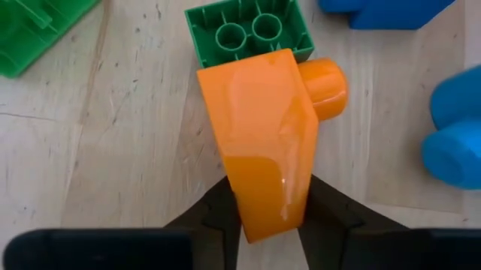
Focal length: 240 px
wondering how long the orange brick seen at [267, 142] is
approximately 5.9 centimetres

Say the depth of the green brick seen at [249, 30].
approximately 10.5 centimetres

What does the orange brick seen at [267, 142] measure across?
approximately 3.3 centimetres

Find the distance between the orange brick seen at [267, 142] and the camera.
approximately 7.8 centimetres

